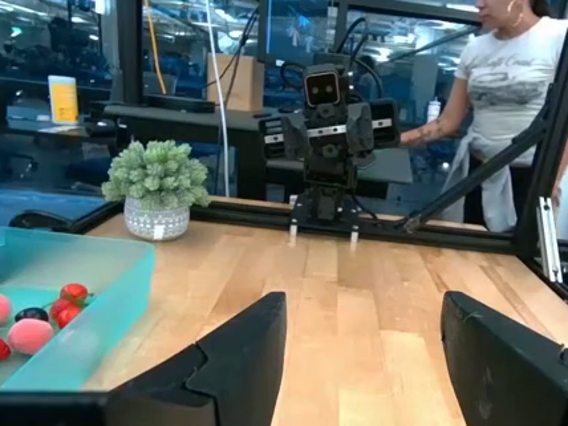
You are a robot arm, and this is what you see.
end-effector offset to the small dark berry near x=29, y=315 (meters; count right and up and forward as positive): -0.28, -0.14, +0.24
